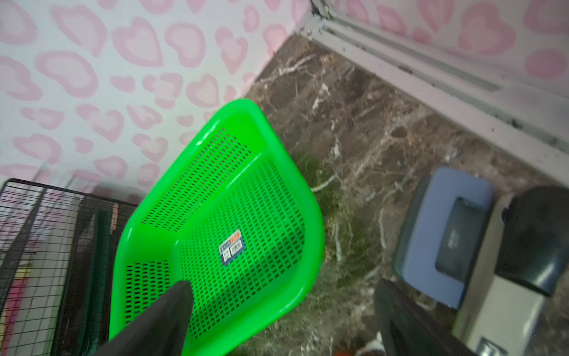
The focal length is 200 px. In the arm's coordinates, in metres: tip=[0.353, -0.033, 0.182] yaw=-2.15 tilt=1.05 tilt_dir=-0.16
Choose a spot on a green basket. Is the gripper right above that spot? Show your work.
Green basket: at (234, 184)
Going straight down, the gripper lands at: (370, 288)
Gap right in the picture ≈ -0.213 m
Gap up in the picture ≈ 0.159 m
Picture right, in the arm's axes = (cos(yaw), sin(yaw)) = (cos(-2.15), sin(-2.15)) = (-0.547, -0.837)
Picture up, in the arm's axes = (-sin(yaw), cos(yaw)) = (0.837, -0.547)
Move = gap right · picture right + gap up · picture up = -0.213 · (-0.547, -0.837) + 0.159 · (0.837, -0.547) = (0.250, 0.091) m
New position = tip + move = (0.353, -0.033) + (0.250, 0.091) = (0.603, 0.058) m
Distance to move = √(0.250² + 0.091²) = 0.266 m
Lined up (within 0.02 m)? 0.266 ≥ 0.02, so no
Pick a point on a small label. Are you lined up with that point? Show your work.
Small label: at (232, 247)
Going straight down, the gripper lands at: (370, 288)
Gap right in the picture ≈ -0.209 m
Gap up in the picture ≈ 0.053 m
Picture right, in the arm's axes = (cos(yaw), sin(yaw)) = (cos(-2.15), sin(-2.15)) = (-0.547, -0.837)
Picture up, in the arm's axes = (-sin(yaw), cos(yaw)) = (0.837, -0.547)
Move = gap right · picture right + gap up · picture up = -0.209 · (-0.547, -0.837) + 0.053 · (0.837, -0.547) = (0.159, 0.146) m
New position = tip + move = (0.353, -0.033) + (0.159, 0.146) = (0.512, 0.113) m
Distance to move = √(0.159² + 0.146²) = 0.216 m
Lined up (within 0.02 m)? 0.216 ≥ 0.02, so no
